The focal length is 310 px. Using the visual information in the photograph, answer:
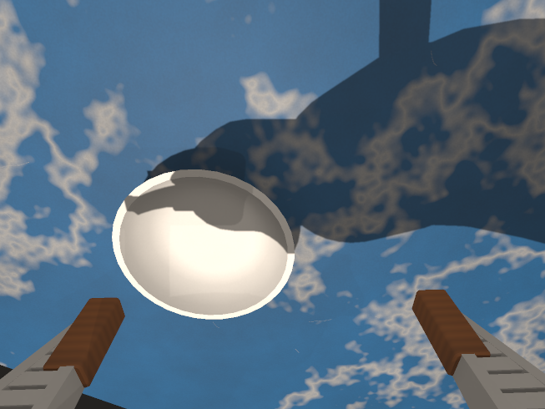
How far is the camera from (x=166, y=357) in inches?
7.65

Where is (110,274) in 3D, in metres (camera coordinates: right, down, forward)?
(-0.086, 0.037, 0.165)

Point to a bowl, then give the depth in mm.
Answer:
[203,244], 150 mm

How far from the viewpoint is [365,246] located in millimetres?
154

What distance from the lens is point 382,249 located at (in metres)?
0.15

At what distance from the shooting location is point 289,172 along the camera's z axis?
137mm

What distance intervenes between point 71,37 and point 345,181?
0.12 m

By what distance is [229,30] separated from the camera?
0.370ft

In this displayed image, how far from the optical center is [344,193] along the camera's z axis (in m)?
0.14

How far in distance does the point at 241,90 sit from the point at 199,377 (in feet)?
0.60

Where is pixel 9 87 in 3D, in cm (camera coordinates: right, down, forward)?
(-10.4, -4.6, 12.3)

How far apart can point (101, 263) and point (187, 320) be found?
0.187ft

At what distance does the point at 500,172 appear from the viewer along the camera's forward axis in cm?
13.5

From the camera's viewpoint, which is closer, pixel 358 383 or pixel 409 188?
pixel 409 188

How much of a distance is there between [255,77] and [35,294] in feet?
0.55

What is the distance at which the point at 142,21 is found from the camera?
0.11 meters

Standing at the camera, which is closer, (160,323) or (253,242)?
(253,242)
